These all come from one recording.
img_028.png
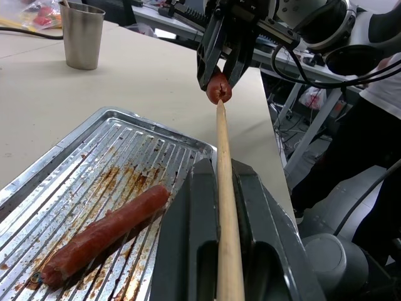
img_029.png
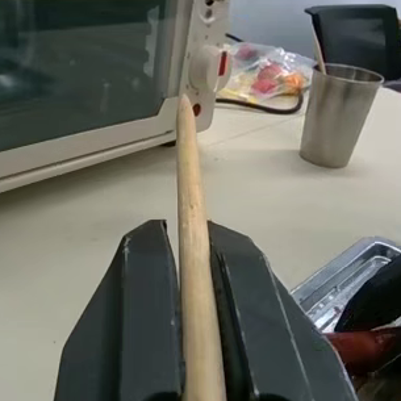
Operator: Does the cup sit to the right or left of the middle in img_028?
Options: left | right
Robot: left
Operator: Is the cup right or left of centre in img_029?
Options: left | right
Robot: right
